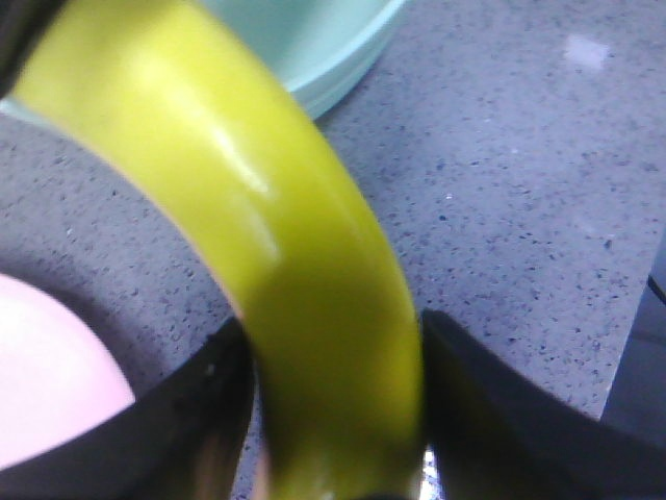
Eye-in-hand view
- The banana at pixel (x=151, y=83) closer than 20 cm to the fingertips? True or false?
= True
